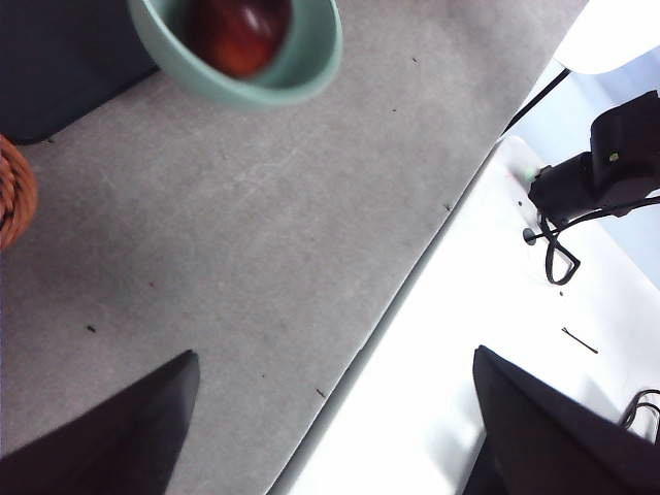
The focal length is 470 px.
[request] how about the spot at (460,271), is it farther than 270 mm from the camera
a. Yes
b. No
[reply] a
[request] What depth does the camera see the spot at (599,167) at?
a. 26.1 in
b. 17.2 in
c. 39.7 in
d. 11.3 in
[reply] b
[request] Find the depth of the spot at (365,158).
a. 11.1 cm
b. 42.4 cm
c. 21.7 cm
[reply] b
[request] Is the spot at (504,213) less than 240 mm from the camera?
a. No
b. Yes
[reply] a
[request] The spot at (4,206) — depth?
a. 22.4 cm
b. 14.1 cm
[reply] a
